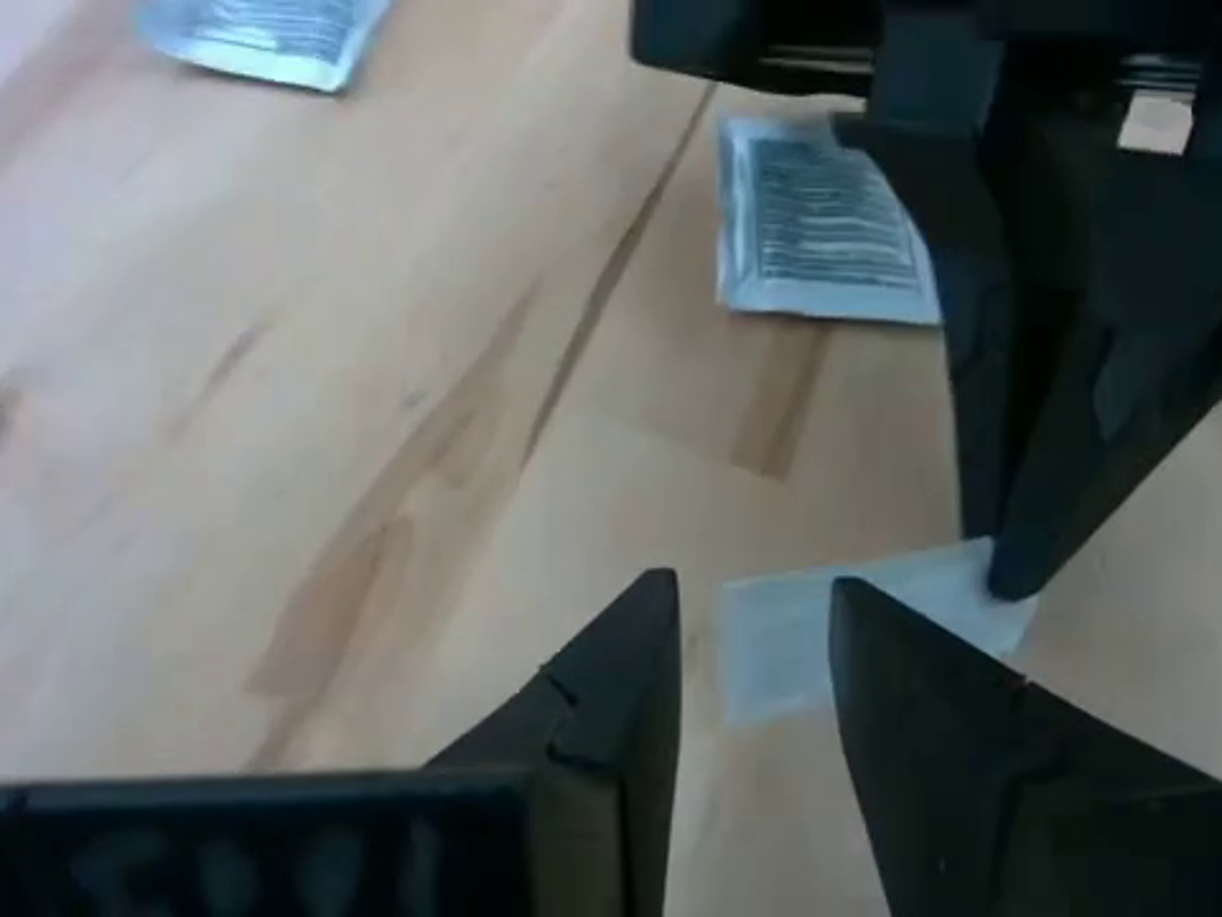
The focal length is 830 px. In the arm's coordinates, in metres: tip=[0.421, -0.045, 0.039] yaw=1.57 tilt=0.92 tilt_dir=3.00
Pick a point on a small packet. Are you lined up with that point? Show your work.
Small packet: at (288, 42)
Going straight down, the gripper lands at: (738, 651)
Offset right in the picture ≈ -0.097 m
Offset up in the picture ≈ 0.133 m
Picture right, in the arm's axes = (cos(yaw), sin(yaw)) = (cos(1.57), sin(1.57)) = (0.001, 1.000)
Picture up, in the arm's axes = (-sin(yaw), cos(yaw)) = (-1.000, 0.001)
Move = offset right × picture right + offset up × picture up = -0.097 × (0.001, 1.000) + 0.133 × (-1.000, 0.001) = (-0.133, -0.097) m
Goal = tip + move = (0.421, -0.045) + (-0.133, -0.097) = (0.288, -0.142) m
Length of the move = √((-0.133)² + (-0.097)²) = 0.165 m
Lined up (within 0.02 m)? 0.165 ≥ 0.02, so no
